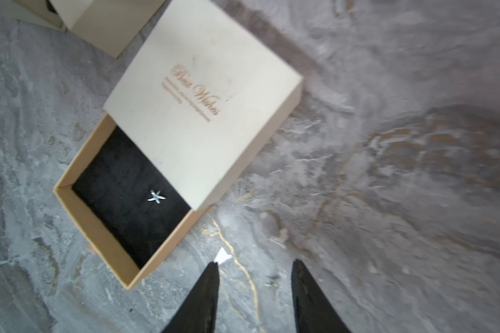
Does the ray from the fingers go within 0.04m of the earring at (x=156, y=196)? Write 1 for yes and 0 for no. 0
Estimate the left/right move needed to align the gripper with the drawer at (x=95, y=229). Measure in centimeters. Left 12.7cm
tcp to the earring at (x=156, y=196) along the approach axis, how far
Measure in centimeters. Roughly 5.3cm
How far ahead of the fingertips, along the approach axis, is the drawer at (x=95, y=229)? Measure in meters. Roughly 0.046m
